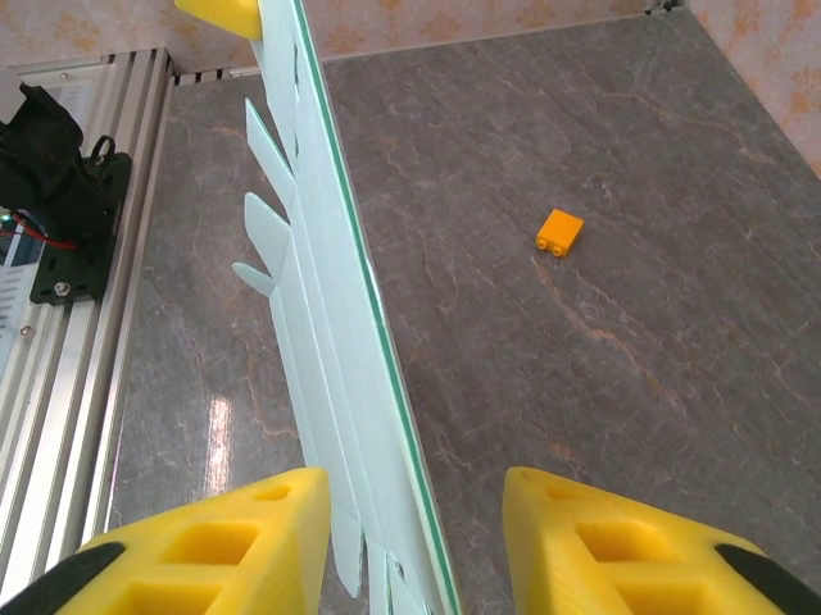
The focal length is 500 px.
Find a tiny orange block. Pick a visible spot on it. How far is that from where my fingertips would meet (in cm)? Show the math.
Where the fingertips would meet: at (417, 491), depth ≈ 9.3 cm
Tiny orange block: at (559, 232), depth ≈ 48.1 cm
Ahead = object depth - fingertip depth = 48.1 - 9.3 = 38.8 cm
Right of the fingertips ≈ 13.8 cm
Down from the fingertips ≈ -10.3 cm
Total distance = √(ahead² + right² + down²) = √(38.8² + 13.8² + (-10.3)²) = 42.4 cm
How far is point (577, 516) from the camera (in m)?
0.071
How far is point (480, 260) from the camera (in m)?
0.490
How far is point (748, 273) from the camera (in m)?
0.464
